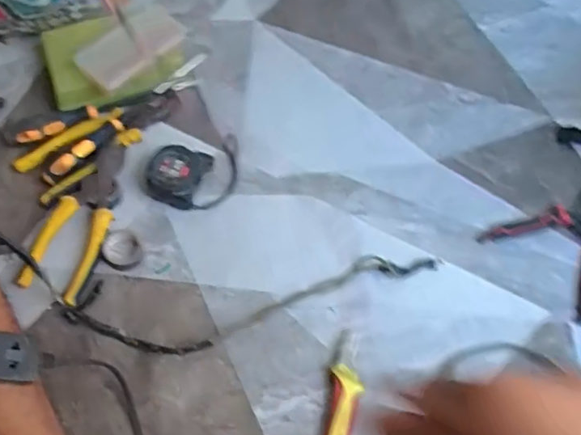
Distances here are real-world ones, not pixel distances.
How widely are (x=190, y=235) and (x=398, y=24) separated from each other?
44.0 centimetres

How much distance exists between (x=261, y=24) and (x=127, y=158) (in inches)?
11.50

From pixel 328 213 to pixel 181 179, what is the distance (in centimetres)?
17.4

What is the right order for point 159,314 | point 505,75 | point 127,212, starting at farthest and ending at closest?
1. point 505,75
2. point 127,212
3. point 159,314

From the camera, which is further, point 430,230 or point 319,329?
point 430,230

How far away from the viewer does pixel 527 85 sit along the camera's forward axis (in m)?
0.815

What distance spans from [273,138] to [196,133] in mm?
98

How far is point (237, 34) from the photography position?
82.4 centimetres

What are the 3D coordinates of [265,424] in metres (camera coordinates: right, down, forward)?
(-0.025, 0.206, 0.557)

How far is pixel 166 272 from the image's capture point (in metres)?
0.633

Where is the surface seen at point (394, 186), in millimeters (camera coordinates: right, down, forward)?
(121, -35, 710)

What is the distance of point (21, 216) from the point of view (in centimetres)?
64.1

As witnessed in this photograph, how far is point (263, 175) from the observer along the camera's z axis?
708 mm

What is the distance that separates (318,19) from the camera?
2.779 ft

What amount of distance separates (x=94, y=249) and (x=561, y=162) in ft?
1.859

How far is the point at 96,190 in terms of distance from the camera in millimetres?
661

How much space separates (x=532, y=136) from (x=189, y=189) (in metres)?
0.432

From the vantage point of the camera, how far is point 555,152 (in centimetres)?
75.3

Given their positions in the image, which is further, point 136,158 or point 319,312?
point 136,158

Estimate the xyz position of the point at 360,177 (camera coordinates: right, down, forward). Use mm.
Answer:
(81, -46, 710)

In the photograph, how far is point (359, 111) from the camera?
76.5 cm

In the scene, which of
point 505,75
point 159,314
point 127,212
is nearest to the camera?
point 159,314
